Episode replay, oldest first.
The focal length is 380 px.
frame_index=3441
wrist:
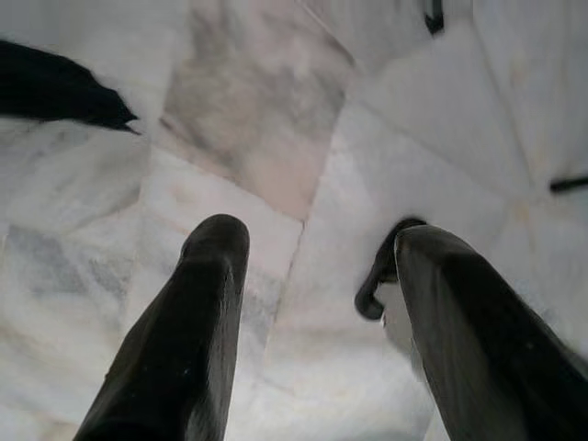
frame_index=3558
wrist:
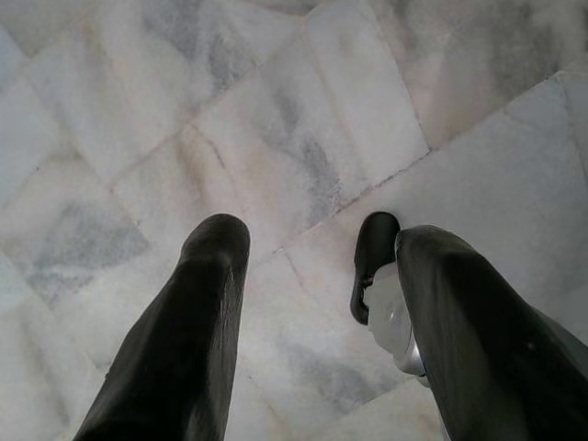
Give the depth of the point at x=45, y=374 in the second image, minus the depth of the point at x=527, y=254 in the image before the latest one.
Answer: 10 centimetres
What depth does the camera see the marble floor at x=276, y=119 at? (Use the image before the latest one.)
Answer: 66 centimetres
